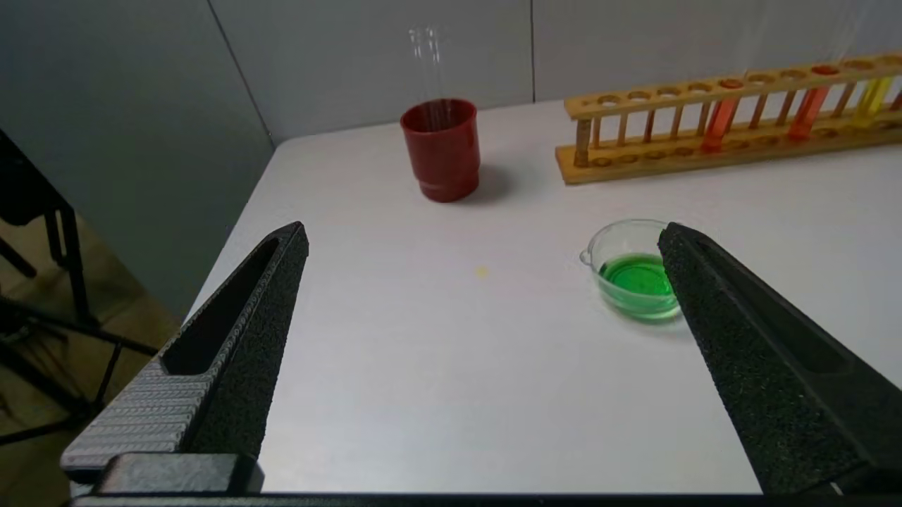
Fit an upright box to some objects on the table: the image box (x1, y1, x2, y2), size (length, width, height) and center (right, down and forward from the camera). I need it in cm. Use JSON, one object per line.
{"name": "glass bowl", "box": [579, 219, 681, 320], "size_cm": [8.9, 7.3, 3.8], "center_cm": [14.5, 1.3, 37.5]}

